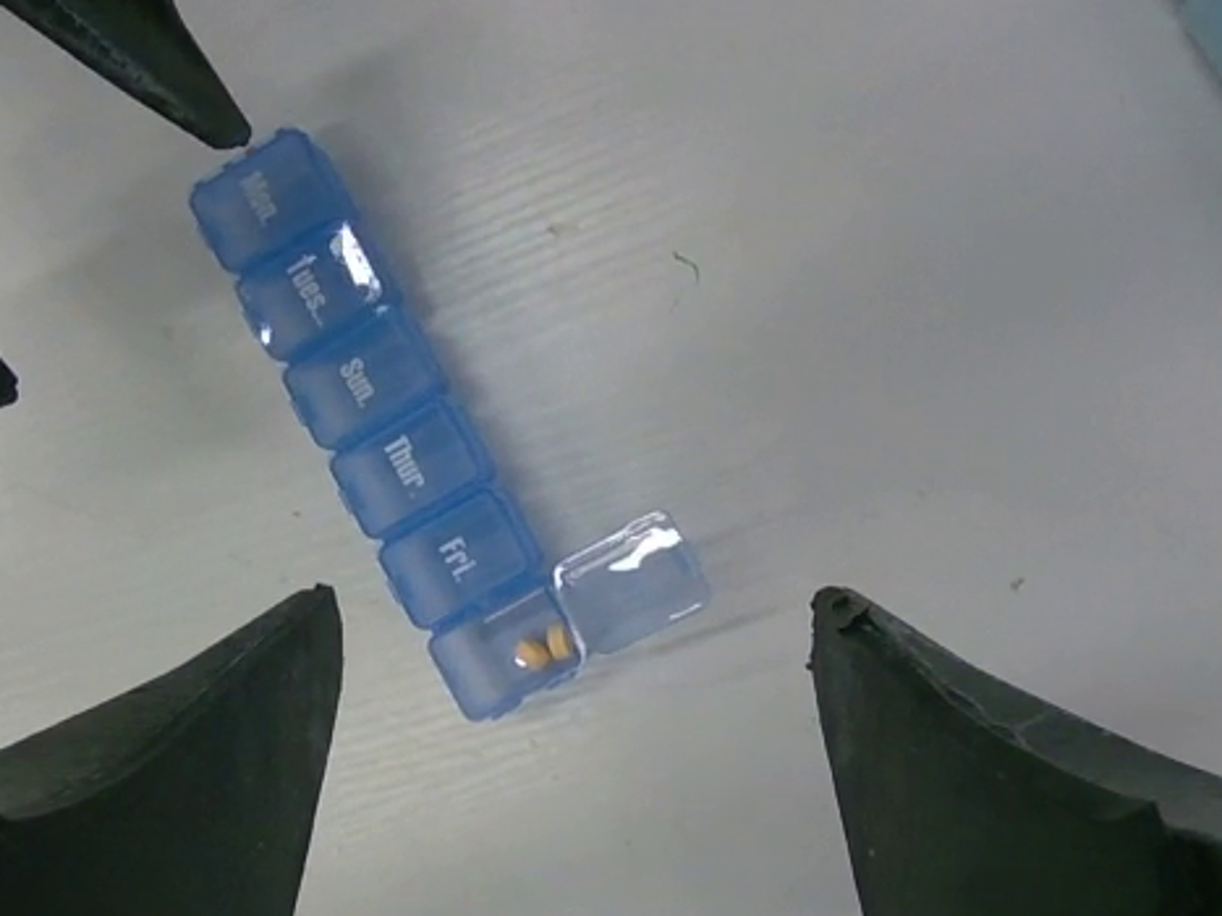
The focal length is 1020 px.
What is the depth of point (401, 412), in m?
0.279
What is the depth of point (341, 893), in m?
0.310
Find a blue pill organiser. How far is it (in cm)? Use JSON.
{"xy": [516, 621], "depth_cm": 27.6}
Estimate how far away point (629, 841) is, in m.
0.296
